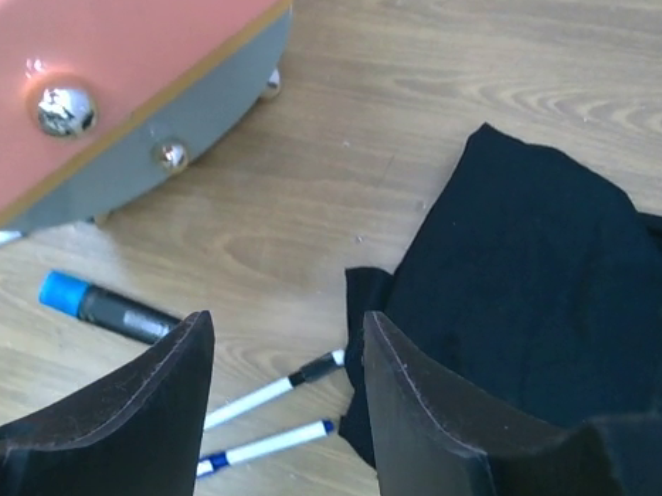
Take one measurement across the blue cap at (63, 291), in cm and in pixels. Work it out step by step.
True span: about 2.3 cm
Edges: (56, 308), (70, 277)
Apparent span = sqrt((70 - 56)^2 + (308 - 277)^2) = 34 px
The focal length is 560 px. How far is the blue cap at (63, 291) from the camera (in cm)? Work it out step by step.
Depth = focal length * true span / apparent span = 560 * 2.3 / 34 = 37.9 cm
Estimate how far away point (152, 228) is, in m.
0.404
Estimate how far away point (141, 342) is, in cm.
38.6
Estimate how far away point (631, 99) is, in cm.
36.3
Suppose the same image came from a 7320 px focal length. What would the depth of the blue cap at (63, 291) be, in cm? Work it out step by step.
Depth = focal length * true span / apparent span = 7320 * 2.3 / 34 = 495.2 cm
